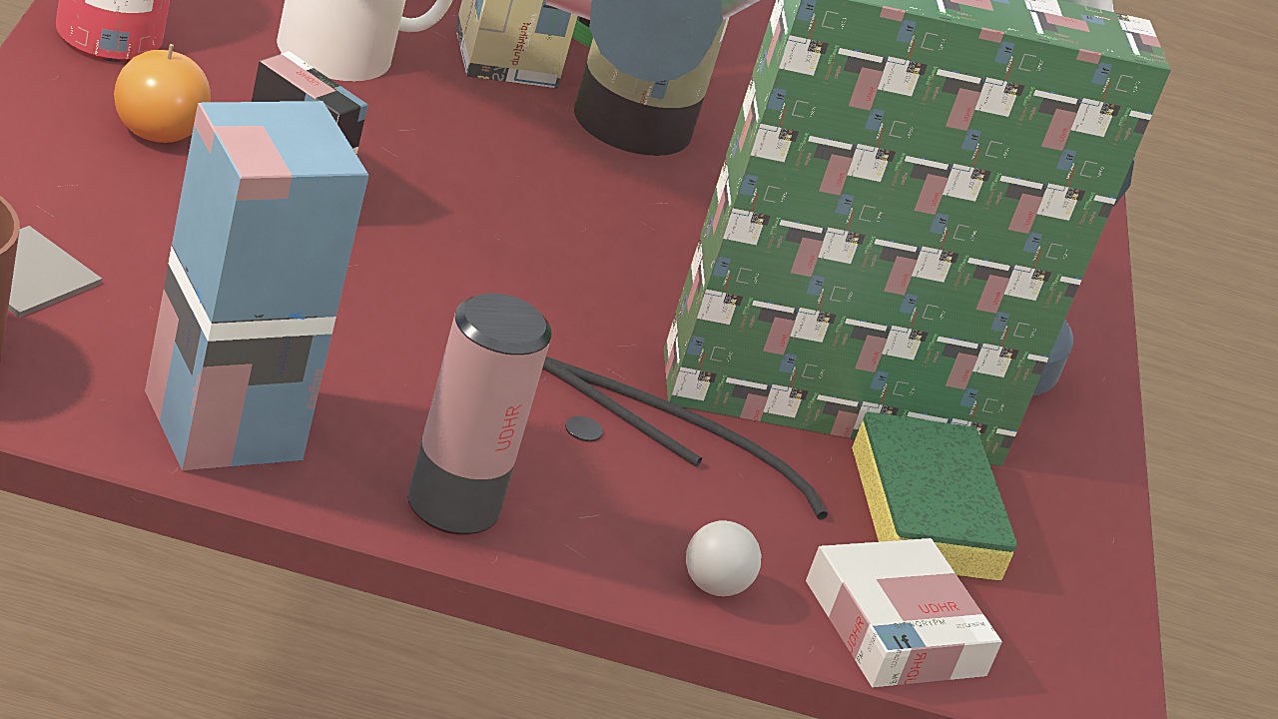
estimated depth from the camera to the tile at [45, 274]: 5 ft
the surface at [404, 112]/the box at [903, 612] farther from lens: the surface at [404, 112]
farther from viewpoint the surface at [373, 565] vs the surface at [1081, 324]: the surface at [1081, 324]
